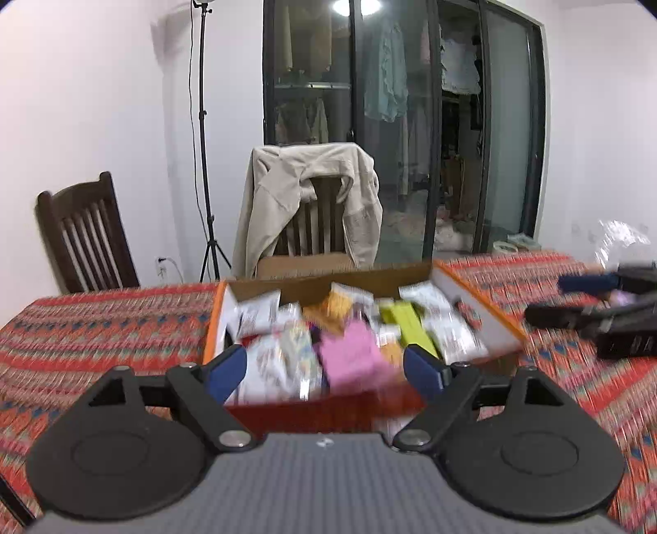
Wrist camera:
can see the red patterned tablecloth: Yes.
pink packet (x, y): <349, 362>
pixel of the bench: Not visible.
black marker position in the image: No black marker visible.
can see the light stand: Yes.
